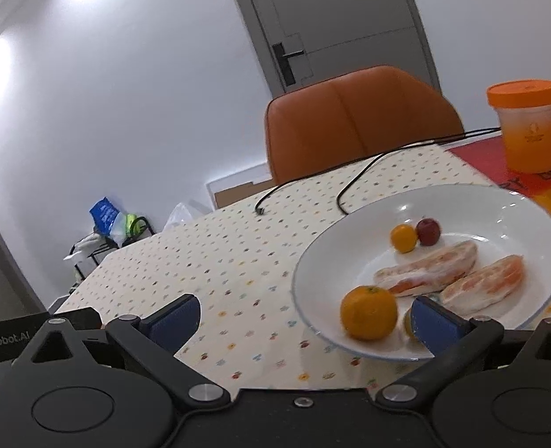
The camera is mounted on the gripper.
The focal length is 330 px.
[request] Let me know whether the spot at (x=281, y=232) is farther from the camera than 36 in. Answer yes or no.
[reply] no
[request] The mandarin at (x=368, y=312) and the spot at (x=281, y=232): distance? I need it in inches. Use a full sentence.
[reply] Measured point to point, the mandarin at (x=368, y=312) and the spot at (x=281, y=232) are 9.4 in apart.
[request] Depth-wise, the tiny yellow fruit at (x=404, y=237) or the mandarin at (x=368, y=312): which comes first? Use a full sentence.
[reply] Between the tiny yellow fruit at (x=404, y=237) and the mandarin at (x=368, y=312), the lens is nearest to the mandarin.
